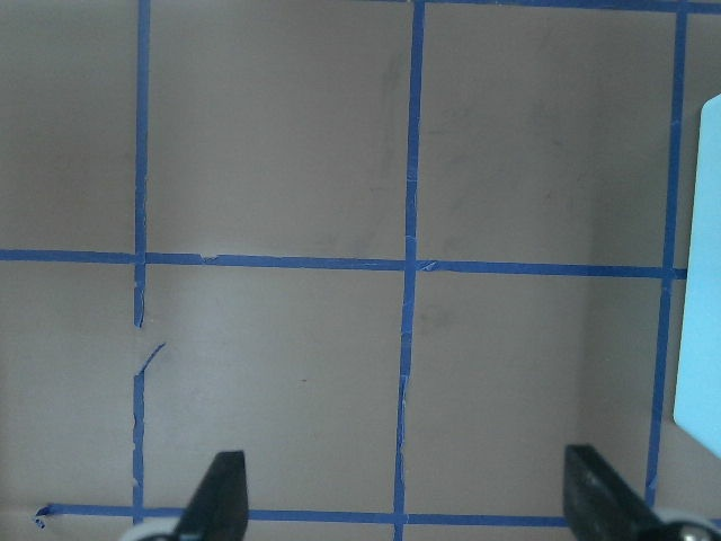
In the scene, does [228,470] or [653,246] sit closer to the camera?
[228,470]

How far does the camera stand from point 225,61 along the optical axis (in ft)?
1.521

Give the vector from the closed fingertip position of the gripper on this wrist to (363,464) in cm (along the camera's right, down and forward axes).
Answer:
(-1.5, 12.7, 33.2)

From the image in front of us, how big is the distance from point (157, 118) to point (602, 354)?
1.514 ft

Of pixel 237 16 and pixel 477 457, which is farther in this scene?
pixel 477 457

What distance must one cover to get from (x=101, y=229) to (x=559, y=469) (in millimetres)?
481

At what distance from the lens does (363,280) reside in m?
0.479

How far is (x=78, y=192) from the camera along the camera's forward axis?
47.0 centimetres

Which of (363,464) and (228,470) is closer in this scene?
(228,470)

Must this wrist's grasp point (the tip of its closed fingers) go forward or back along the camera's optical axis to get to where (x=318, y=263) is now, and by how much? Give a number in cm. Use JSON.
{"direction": "forward", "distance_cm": 31.8}

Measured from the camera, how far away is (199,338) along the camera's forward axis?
48.1 cm

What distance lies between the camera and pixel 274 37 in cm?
46.3

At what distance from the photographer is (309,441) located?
489 mm

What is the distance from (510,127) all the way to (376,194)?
5.32 inches

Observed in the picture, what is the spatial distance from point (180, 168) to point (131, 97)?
7.6 centimetres

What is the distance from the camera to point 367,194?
0.474m

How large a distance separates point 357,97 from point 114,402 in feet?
1.181

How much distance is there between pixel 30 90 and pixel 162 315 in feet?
0.761

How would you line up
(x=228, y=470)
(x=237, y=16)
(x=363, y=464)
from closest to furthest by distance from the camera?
(x=228, y=470) → (x=237, y=16) → (x=363, y=464)

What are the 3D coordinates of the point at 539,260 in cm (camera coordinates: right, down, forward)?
(15.8, -0.6, 48.0)

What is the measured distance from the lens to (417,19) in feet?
1.519

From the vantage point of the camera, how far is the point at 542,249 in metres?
0.479

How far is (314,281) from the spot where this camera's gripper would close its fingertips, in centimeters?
32.8

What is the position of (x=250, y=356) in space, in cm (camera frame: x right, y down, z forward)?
(-10.8, 8.3, 48.3)

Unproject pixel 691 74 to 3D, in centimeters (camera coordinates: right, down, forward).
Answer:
(29.3, -17.4, 46.9)

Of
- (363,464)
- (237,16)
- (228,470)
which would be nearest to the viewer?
(228,470)

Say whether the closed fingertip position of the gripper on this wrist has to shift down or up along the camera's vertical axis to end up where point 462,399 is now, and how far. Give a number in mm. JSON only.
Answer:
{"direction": "down", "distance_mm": 64}
